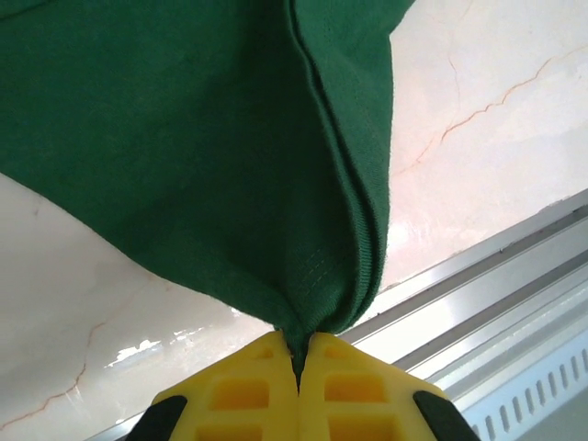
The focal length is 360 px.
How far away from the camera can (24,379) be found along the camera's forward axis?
5.29 inches

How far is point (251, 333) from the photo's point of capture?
164mm

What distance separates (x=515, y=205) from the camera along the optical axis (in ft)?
0.707

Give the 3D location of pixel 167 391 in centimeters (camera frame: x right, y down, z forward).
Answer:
(-2.3, 3.1, 6.6)

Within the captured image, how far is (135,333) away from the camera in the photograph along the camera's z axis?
147 mm

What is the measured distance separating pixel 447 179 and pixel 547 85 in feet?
0.311

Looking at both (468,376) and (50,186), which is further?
(468,376)

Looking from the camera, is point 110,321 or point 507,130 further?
point 507,130

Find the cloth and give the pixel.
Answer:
(194, 138)

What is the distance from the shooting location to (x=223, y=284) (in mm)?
134

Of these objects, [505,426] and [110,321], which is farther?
[505,426]

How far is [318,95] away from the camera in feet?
0.384

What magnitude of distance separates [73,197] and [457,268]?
192 millimetres

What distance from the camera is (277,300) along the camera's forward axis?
101 millimetres

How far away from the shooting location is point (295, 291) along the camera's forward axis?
9.4 centimetres

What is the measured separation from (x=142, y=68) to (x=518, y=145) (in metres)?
0.207

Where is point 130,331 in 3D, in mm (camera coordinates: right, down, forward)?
(-67, 45, 146)

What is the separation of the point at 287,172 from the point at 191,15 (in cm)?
7.7
